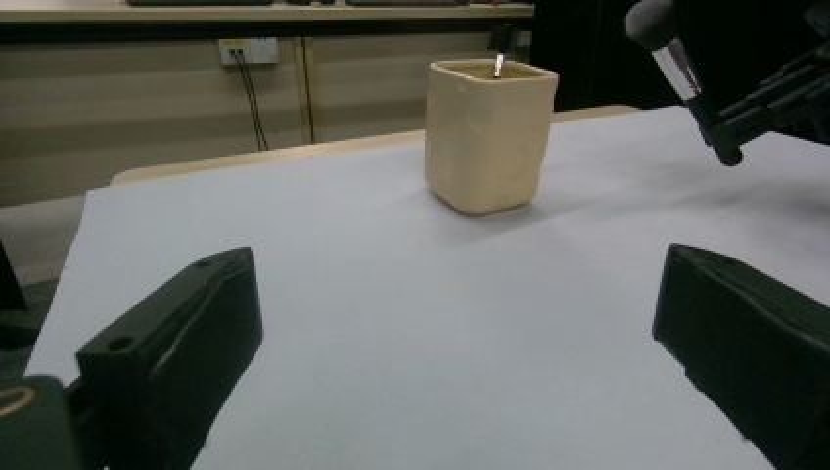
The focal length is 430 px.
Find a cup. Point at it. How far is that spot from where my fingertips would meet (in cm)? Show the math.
Where the fingertips would meet: at (452, 263), depth: about 11.4 cm
Cup: at (488, 134), depth: about 30.6 cm
Forward = object depth - fingertip depth = 30.6 - 11.4 = 19.2 cm
Right of the fingertips: about 4.3 cm
Down from the fingertips: about -8.0 cm
Total distance = sqrt(forward^2 + right^2 + down^2) = sqrt(19.2^2 + 4.3^2 + (-8.0)^2) = 21.2 cm
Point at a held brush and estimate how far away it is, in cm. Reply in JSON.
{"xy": [674, 65], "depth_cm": 34.2}
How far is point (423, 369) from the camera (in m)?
0.21
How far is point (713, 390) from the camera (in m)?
0.08
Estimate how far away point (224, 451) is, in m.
0.17
